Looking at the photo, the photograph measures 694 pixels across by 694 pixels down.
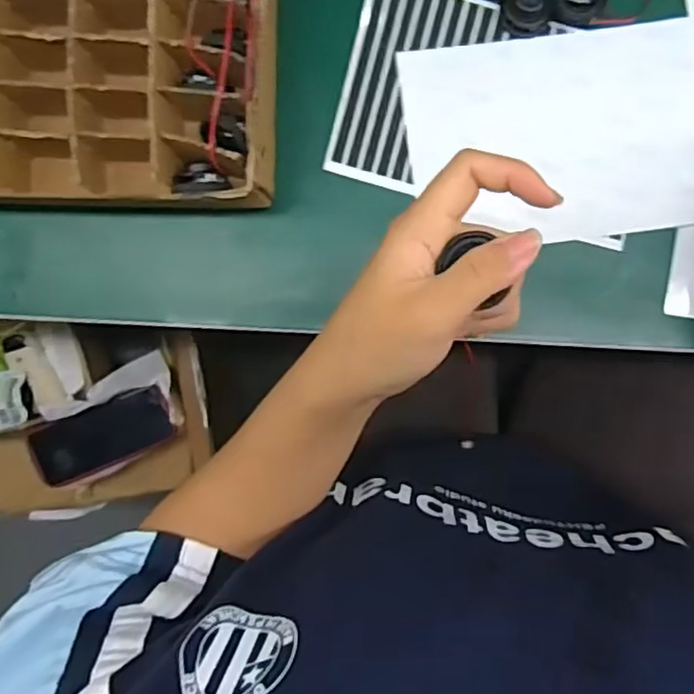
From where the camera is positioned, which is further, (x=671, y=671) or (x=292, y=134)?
(x=292, y=134)

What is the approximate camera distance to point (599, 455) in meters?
0.513

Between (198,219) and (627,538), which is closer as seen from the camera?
(627,538)

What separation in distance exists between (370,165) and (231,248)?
0.307 feet

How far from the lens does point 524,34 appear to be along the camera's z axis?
362 mm

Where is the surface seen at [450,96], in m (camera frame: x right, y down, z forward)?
(0.063, -0.148, 0.371)

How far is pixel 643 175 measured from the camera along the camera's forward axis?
356mm

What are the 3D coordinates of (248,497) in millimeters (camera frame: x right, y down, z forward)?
(-45, 72, 322)

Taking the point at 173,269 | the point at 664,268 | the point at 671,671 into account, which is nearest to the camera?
the point at 671,671

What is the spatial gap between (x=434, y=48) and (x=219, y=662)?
332 mm

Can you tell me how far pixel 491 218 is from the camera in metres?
0.365

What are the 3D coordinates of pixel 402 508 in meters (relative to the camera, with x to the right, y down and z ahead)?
(0.032, 0.085, 0.342)

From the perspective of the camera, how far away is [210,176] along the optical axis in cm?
35.6

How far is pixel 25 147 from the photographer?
0.385 m

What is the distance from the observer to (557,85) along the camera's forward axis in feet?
1.184

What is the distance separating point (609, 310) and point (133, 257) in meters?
0.284

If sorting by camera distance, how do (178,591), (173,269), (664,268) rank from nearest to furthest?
(178,591) → (664,268) → (173,269)

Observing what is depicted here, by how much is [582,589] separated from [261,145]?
27.6 cm

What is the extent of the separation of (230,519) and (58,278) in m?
0.188

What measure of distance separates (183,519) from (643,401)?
0.369 metres

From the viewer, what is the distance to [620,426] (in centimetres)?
51.1

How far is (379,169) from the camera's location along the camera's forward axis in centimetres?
37.7

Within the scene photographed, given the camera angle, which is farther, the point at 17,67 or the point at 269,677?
the point at 17,67
